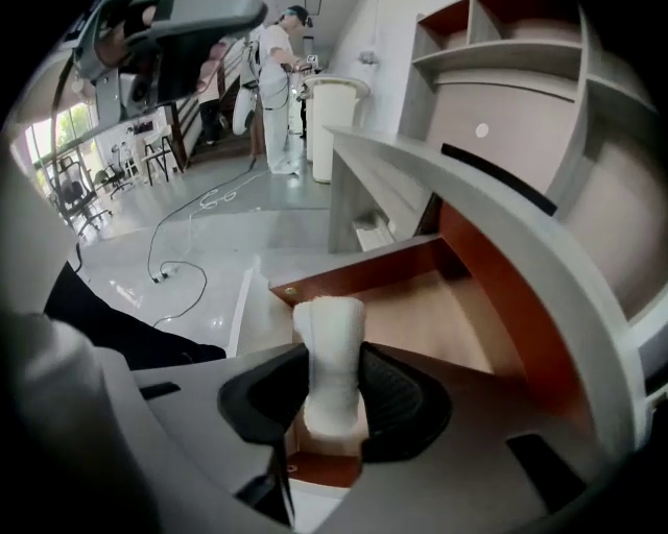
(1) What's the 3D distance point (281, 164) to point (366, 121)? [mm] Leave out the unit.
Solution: 839
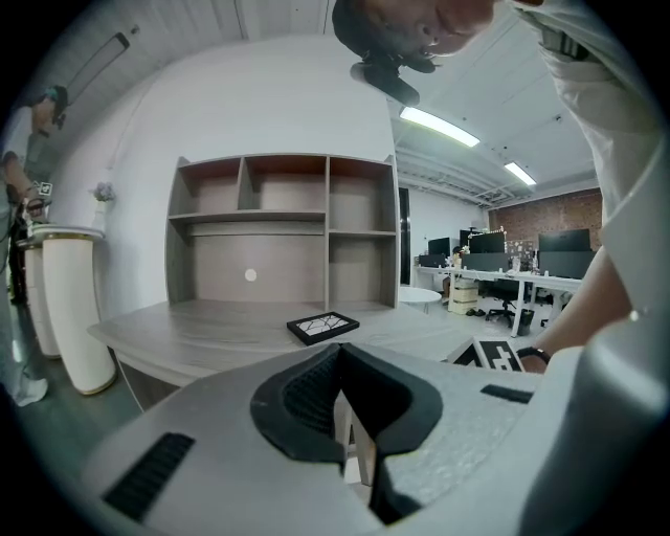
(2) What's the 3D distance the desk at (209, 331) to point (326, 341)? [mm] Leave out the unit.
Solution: 295
